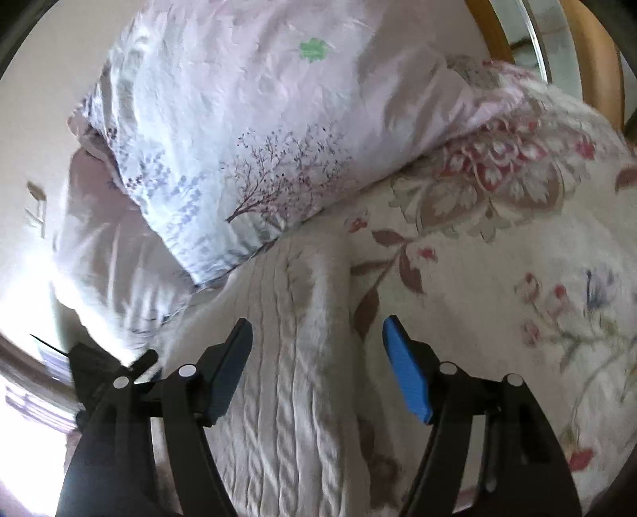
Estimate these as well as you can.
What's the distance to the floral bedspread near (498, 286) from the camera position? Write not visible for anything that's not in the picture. about 112 millimeters
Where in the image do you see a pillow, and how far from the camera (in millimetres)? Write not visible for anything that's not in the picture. (247, 131), 177 millimeters
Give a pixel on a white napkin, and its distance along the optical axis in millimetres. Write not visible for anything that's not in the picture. not visible
